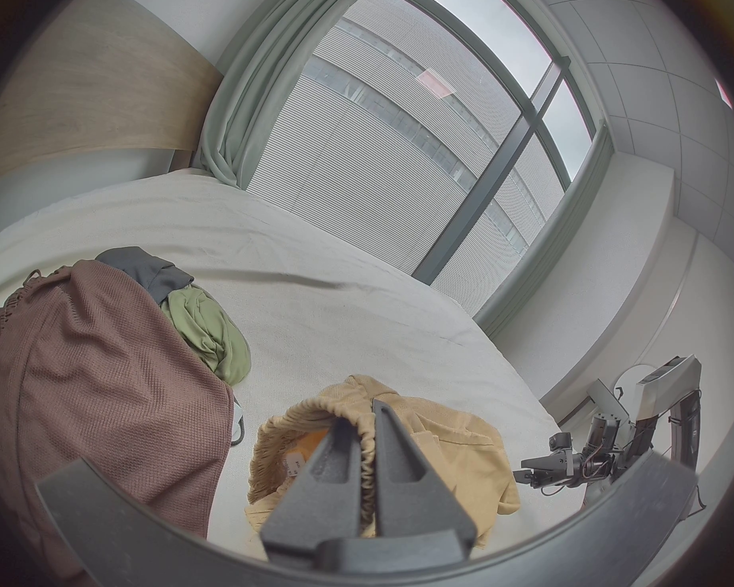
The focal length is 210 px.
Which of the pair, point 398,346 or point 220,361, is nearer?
point 220,361

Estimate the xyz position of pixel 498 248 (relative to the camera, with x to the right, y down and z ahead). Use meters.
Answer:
(1.081, -0.371, 1.518)

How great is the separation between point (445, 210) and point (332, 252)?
39.09 inches

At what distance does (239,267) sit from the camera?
38.2cm

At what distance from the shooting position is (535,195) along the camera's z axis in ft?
4.429

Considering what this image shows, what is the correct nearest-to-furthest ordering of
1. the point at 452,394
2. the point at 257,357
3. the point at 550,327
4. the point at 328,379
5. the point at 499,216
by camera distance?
the point at 257,357 < the point at 328,379 < the point at 452,394 < the point at 499,216 < the point at 550,327

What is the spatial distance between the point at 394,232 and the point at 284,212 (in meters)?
0.730

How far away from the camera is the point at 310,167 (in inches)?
39.80

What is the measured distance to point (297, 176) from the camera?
1017mm

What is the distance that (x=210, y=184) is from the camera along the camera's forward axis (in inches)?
26.30

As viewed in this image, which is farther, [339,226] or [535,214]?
[535,214]

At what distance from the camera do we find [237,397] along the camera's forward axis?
7.86 inches

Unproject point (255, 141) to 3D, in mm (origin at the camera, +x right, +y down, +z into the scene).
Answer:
(-523, -724, 764)

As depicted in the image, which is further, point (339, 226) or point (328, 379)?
point (339, 226)

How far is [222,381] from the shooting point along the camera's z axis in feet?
0.581

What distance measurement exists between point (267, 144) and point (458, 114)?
1185 mm

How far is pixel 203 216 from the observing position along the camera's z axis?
1.489 feet

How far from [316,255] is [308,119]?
0.810 meters

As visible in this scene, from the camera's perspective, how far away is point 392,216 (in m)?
1.307

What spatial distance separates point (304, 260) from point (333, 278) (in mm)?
103

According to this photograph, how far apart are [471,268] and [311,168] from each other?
4.436ft

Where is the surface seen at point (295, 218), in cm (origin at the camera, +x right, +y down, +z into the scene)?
(-35.7, -37.6, 97.2)

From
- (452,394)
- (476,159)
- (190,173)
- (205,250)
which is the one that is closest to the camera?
(205,250)
